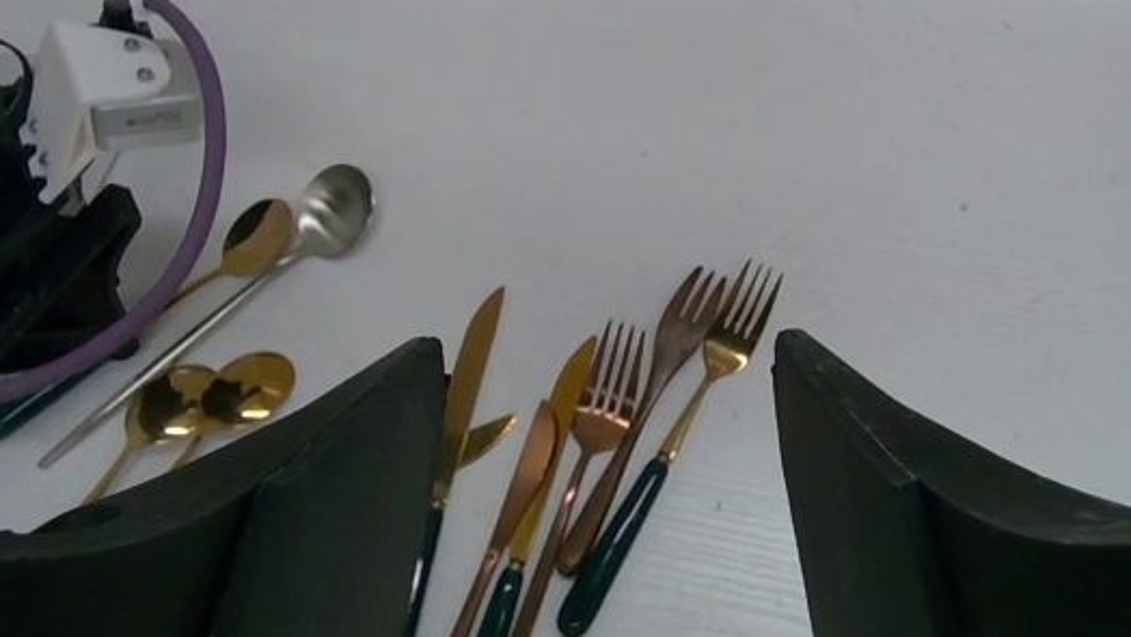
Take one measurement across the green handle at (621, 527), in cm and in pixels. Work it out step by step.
Physical size ≈ 8.4 cm
Endpoints: (566, 635), (657, 459)
Apparent size = √((657 - 566)² + (635 - 459)²) = 198 px
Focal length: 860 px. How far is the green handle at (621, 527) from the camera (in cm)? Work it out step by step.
Depth = focal length · physical size / apparent size = 860 · 8.4 / 198 = 36.5 cm
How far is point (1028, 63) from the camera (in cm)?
49.9
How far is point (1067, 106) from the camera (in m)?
0.48
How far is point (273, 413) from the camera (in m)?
0.42
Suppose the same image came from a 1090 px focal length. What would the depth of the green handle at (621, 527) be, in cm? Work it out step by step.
Depth = focal length · physical size / apparent size = 1090 · 8.4 / 198 = 46.2 cm
